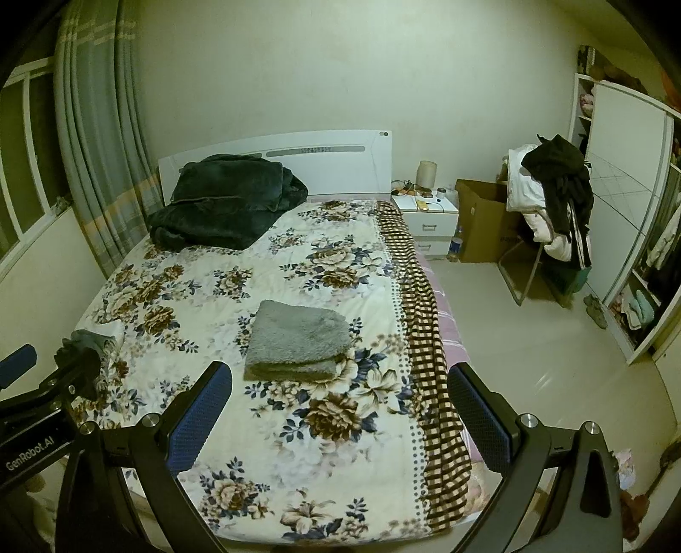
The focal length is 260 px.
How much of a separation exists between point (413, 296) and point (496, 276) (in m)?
1.347

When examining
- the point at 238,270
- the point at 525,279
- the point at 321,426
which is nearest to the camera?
the point at 321,426

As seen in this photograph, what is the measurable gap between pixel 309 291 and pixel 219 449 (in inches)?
31.10

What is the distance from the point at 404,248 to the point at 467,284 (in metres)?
0.849

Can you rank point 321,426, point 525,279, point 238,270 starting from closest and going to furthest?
point 321,426
point 238,270
point 525,279

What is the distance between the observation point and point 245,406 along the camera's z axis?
0.799 m

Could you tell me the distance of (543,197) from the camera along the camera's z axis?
1.300 m

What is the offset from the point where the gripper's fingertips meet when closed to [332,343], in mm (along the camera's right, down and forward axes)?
(-24, 157, 745)

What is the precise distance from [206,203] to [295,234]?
0.665m

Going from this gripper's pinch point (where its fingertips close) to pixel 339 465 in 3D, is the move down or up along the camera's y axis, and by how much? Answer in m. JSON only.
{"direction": "down", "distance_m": 0.495}

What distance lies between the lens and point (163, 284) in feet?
4.134

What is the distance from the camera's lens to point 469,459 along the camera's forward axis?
0.605m

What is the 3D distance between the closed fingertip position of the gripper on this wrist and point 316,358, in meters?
0.734

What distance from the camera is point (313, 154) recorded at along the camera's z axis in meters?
1.881

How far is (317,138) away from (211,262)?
1238 millimetres

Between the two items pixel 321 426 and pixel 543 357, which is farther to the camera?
pixel 543 357

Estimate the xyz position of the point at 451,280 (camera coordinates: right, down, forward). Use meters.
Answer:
(0.908, -0.050, 1.981)

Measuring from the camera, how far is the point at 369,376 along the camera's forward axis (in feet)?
2.888

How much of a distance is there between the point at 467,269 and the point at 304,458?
6.441ft

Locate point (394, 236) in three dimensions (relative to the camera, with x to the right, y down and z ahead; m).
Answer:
(0.335, -0.305, 1.542)

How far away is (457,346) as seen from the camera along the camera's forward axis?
935mm

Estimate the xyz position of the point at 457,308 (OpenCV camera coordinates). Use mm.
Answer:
(866, 157, 1776)

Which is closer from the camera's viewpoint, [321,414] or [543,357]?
[321,414]

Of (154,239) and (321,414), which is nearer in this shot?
(321,414)

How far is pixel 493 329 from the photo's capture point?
1.597m

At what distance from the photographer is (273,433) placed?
72.9 cm

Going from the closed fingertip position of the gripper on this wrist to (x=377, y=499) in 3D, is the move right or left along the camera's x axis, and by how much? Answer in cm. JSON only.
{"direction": "right", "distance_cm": 11.1}
